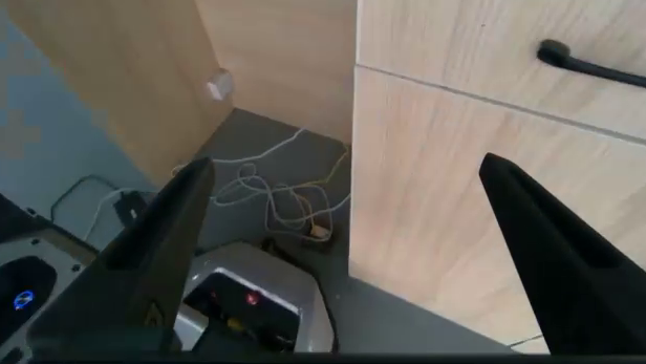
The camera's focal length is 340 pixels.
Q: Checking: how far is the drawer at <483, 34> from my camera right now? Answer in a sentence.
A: The distance from the camera to the drawer at <483, 34> is 29.3cm.
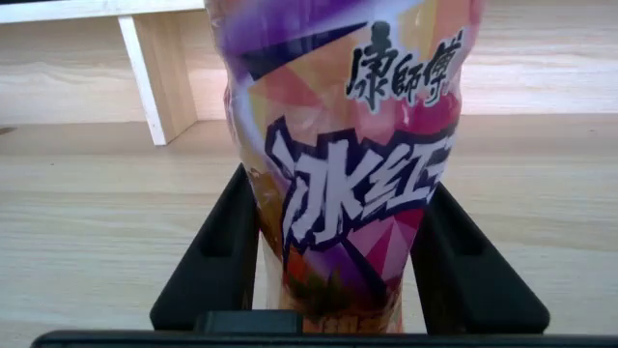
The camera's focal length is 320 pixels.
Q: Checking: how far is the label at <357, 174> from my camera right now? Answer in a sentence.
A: The distance from the camera to the label at <357, 174> is 6.9cm.
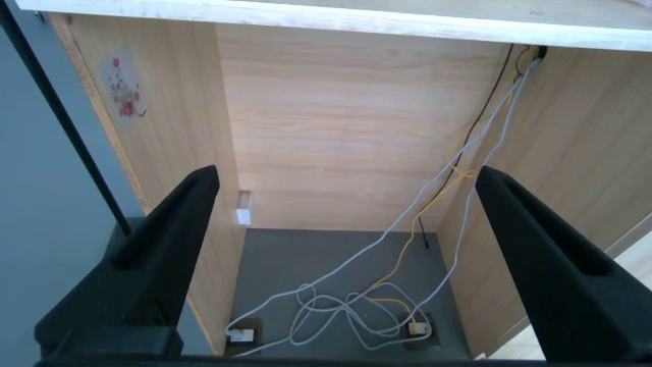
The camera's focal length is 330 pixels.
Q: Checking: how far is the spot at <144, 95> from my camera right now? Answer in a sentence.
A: The distance from the camera to the spot at <144, 95> is 47.0cm.
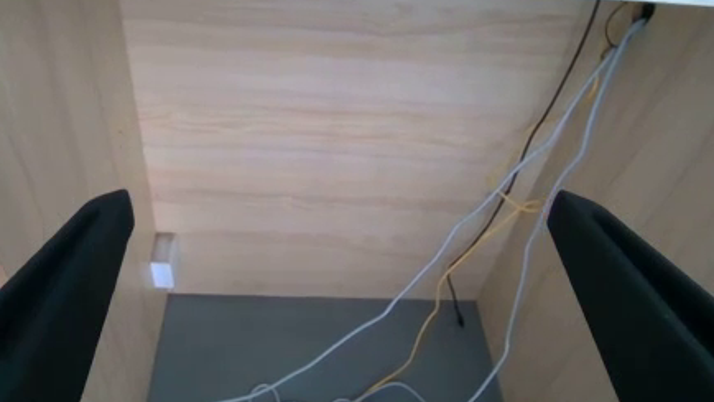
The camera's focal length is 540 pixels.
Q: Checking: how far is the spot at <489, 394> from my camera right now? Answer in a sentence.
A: The distance from the camera to the spot at <489, 394> is 117.7cm.
